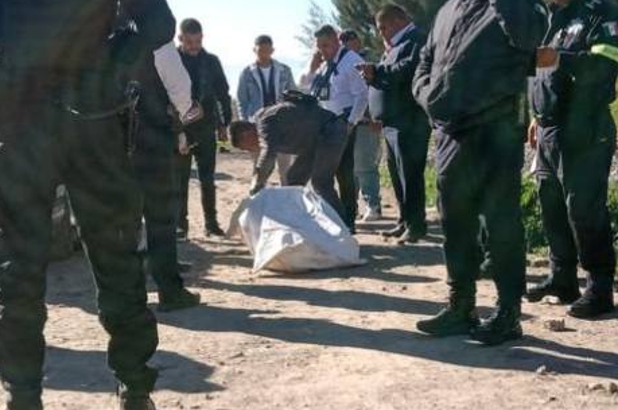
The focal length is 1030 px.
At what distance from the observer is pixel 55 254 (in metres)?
8.27

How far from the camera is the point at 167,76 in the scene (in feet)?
21.1

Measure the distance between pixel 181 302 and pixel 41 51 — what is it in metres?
2.85

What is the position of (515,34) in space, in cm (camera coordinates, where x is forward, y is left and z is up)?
(489, -99, 82)

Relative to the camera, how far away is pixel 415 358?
198 inches

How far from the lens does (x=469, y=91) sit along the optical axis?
202 inches

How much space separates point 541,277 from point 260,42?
4657 mm

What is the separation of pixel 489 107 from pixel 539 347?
125 centimetres

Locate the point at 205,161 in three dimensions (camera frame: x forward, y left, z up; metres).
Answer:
(9.53, 0.96, 0.40)

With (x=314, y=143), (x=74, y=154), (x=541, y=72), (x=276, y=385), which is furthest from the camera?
(x=314, y=143)

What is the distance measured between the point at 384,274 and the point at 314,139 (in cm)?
178

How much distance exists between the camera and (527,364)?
4867mm

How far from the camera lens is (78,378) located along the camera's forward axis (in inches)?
195

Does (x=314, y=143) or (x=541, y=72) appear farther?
(x=314, y=143)

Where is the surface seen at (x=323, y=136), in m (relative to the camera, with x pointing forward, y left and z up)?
(8.75, -0.13, 0.58)

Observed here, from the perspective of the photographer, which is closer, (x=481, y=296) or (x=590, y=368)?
(x=590, y=368)

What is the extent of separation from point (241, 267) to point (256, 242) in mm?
364

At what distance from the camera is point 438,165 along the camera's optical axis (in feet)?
18.0

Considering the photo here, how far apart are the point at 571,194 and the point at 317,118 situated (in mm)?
3371

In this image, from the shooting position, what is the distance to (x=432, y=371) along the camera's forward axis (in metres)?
4.78

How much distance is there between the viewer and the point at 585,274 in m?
7.10

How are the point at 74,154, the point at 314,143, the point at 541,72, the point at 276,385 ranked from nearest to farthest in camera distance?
the point at 74,154
the point at 276,385
the point at 541,72
the point at 314,143

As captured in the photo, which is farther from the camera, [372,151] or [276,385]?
[372,151]
